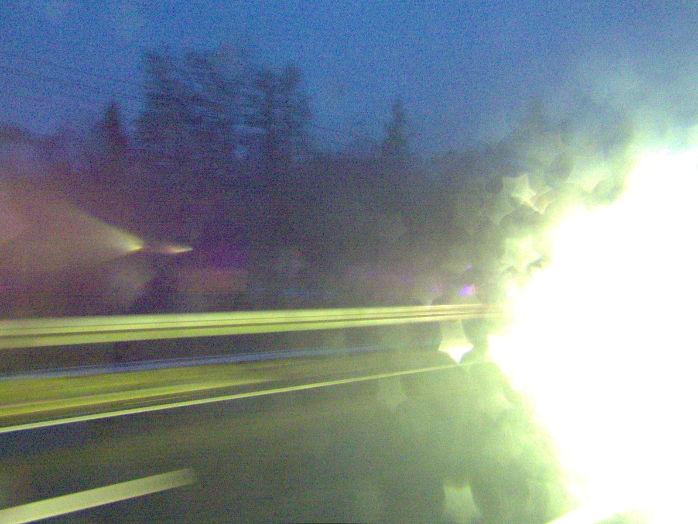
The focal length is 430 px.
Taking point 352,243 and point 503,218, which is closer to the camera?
point 352,243

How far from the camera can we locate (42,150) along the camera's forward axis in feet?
129

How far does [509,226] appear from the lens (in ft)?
154

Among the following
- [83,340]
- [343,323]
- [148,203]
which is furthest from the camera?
[148,203]

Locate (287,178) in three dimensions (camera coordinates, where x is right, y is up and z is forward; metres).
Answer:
(-6.31, 8.14, 43.59)

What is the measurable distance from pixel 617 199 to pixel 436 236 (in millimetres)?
18172

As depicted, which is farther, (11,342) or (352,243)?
(352,243)

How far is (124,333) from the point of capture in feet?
16.5

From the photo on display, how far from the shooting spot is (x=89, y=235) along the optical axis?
41.3 meters

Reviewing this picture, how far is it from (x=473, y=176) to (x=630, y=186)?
23.1m

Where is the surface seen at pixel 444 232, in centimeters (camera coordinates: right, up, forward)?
(862, 255, 3937)

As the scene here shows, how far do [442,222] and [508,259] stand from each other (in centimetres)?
989

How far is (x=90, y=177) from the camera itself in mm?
40705

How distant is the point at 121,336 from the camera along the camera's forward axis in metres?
5.03

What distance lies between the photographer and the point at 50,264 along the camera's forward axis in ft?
121

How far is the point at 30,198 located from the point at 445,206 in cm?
3867

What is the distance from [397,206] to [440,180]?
450 cm

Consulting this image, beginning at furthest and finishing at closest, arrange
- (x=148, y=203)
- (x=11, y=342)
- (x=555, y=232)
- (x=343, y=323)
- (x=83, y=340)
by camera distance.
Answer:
(x=555, y=232) → (x=148, y=203) → (x=343, y=323) → (x=83, y=340) → (x=11, y=342)

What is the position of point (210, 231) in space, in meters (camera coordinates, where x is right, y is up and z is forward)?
(-10.69, 2.24, 32.65)

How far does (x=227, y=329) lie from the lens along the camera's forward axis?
5758 millimetres

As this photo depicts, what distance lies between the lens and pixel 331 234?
39.5 m

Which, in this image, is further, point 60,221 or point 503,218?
point 503,218

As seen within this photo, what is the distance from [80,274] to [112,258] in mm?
3243
